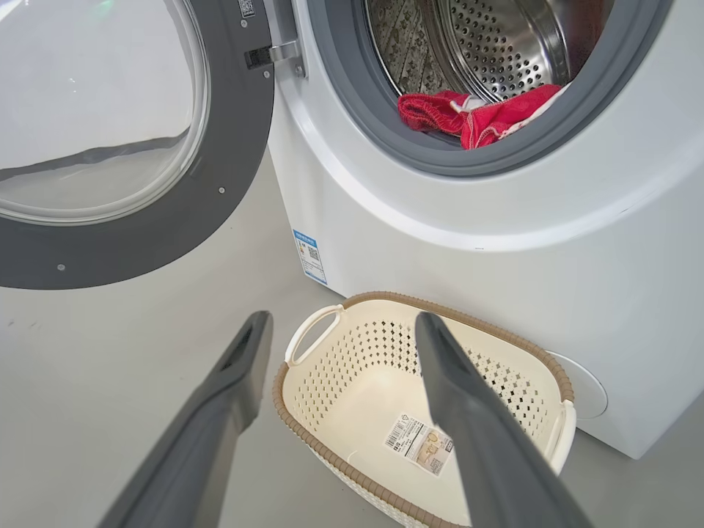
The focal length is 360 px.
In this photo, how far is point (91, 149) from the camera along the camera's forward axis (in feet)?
1.143

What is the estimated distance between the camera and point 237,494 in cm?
42.9

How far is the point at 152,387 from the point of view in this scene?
1.847 feet

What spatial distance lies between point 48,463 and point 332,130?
0.615 meters

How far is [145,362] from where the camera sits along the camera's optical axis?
60.8cm

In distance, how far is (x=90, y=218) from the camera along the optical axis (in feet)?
1.193

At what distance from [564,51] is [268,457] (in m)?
0.712

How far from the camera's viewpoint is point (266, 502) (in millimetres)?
420

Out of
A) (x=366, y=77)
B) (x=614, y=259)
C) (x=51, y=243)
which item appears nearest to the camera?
(x=614, y=259)

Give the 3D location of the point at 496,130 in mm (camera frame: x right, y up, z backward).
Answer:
(135, 126, -340)

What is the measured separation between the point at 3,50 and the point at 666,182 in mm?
532

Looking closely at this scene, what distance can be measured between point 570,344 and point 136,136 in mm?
500

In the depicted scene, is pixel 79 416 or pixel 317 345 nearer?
pixel 317 345

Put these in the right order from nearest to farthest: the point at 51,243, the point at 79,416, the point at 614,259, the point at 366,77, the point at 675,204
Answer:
the point at 675,204
the point at 614,259
the point at 51,243
the point at 366,77
the point at 79,416

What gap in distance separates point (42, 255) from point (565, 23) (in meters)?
0.734

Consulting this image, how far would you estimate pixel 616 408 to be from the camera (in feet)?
1.220

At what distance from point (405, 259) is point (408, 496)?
277mm

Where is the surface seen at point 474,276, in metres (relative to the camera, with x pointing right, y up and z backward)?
(0.136, -0.013, -0.409)

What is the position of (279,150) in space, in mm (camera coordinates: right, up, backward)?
(-111, 173, -539)

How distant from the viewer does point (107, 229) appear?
377 millimetres

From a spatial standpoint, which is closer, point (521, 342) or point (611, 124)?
point (611, 124)

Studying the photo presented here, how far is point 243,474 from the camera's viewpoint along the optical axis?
0.447 meters

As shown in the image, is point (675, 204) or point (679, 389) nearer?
point (675, 204)
